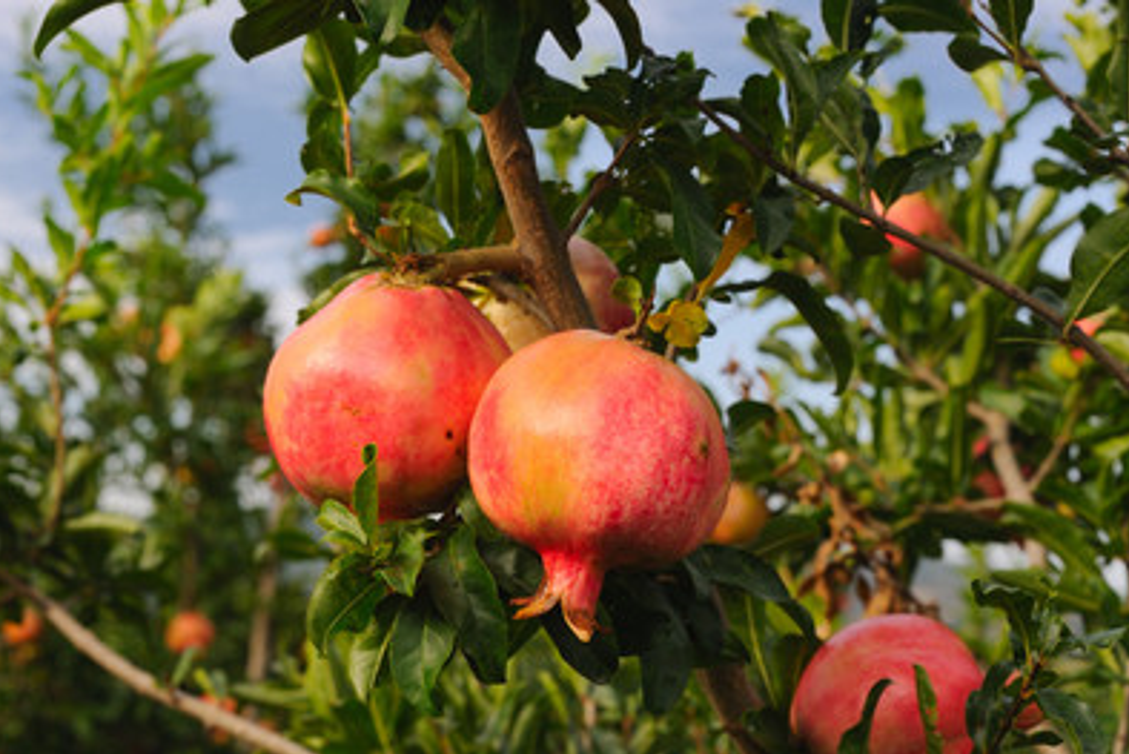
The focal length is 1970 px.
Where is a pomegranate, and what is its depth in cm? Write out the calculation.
Pixel: (597, 463)
Opposite edges: (583, 331), (594, 632)
Apparent size = √((594 - 583)² + (632 - 331)²) = 301 px
Actual size ≈ 9.5 cm
Depth = focal length · actual size / apparent size = 1970 · 9.5 / 301 = 62.2 cm
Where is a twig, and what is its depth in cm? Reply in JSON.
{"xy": [969, 270], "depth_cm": 72.9}
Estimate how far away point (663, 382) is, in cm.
63.2
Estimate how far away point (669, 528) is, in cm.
62.5
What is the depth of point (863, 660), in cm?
75.4
